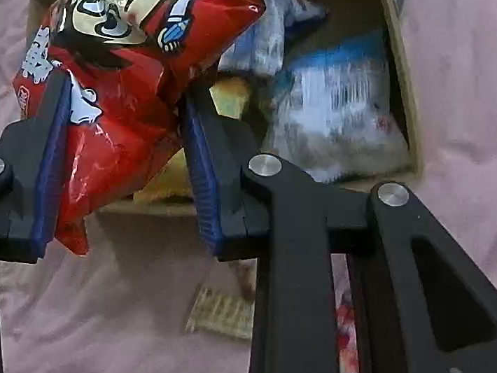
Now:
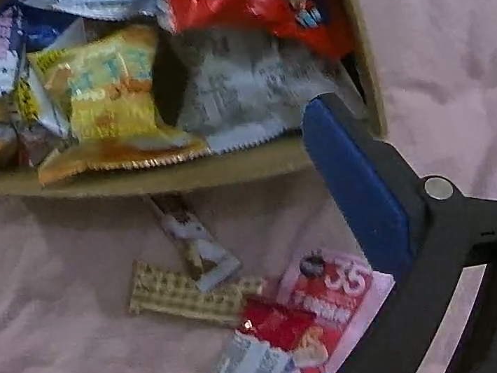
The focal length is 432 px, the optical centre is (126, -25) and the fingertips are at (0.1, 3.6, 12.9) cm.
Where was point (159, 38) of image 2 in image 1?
[250, 89]
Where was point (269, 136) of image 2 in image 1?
[330, 179]
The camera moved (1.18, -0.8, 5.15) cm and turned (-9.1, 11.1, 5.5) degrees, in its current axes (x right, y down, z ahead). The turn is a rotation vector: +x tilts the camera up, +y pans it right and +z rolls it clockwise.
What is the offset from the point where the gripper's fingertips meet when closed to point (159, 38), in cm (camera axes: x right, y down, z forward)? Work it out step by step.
Same point in image 1: (250, 89)
Lens distortion: too large to triangulate
Depth by eye ≈ 26.5 cm
Right of the camera = (x − centre x) × depth / focal length = (159 − 126) × 26.5 / 432 = 2.0 cm
Down from the camera = (y − centre y) × depth / focal length = (38 − (-25)) × 26.5 / 432 = 3.9 cm
Offset = (right, down, depth) − fingertips = (2.0, 3.9, 26.5) − (0.1, 3.6, 12.9) = (1.9, 0.3, 13.6) cm
Would the fingertips close on that exact spot? no
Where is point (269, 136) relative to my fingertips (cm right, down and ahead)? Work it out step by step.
Same point in image 1: (330, 179)
Lens distortion: too large to triangulate
Depth by eye ≈ 21.1 cm
Right of the camera ≈ 7.7 cm
Down from the camera ≈ 8.6 cm
Offset = (right, down, depth) − fingertips = (7.7, 8.6, 21.1) − (0.1, 3.6, 12.9) = (7.6, 5.0, 8.2) cm
Would the fingertips close on that exact spot? no
